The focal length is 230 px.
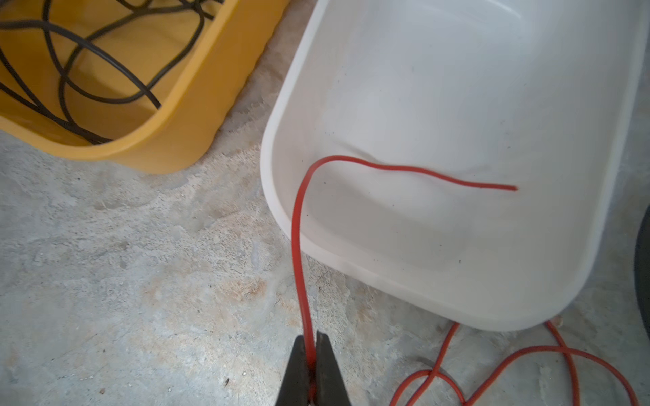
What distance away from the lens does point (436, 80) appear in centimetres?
18.2

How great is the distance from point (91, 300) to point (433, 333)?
0.814 feet

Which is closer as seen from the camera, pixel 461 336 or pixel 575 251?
pixel 575 251

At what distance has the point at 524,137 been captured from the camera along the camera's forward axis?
6.93 inches

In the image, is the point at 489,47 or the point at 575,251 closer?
the point at 575,251

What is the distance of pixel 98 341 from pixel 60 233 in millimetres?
81

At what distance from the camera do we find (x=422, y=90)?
18.1 cm

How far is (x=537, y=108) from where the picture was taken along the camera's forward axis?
0.178 metres

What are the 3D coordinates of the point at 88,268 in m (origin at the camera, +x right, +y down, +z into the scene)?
(-0.165, 0.034, 0.167)

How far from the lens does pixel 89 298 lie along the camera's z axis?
16.5cm

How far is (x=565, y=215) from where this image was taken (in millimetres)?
121

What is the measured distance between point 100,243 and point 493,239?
293 millimetres

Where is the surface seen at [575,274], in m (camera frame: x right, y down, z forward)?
(0.121, 0.024, 0.105)

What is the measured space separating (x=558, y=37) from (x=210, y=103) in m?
0.273

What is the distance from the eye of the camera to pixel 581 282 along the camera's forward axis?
10.4 cm

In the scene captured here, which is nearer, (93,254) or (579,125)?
(579,125)

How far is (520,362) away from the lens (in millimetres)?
162

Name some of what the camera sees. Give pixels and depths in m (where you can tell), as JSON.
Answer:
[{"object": "white tub", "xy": [277, 151], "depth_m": 0.115}, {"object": "red wire", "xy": [296, 229]}]
